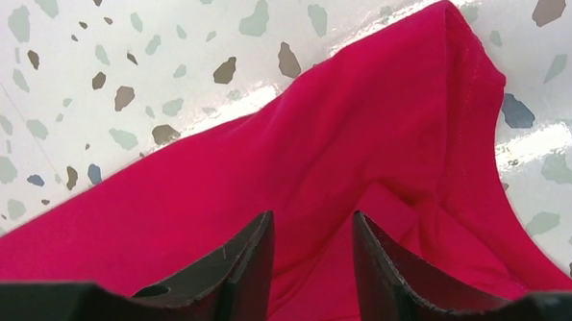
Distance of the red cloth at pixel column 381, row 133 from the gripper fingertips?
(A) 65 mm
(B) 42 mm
(A)
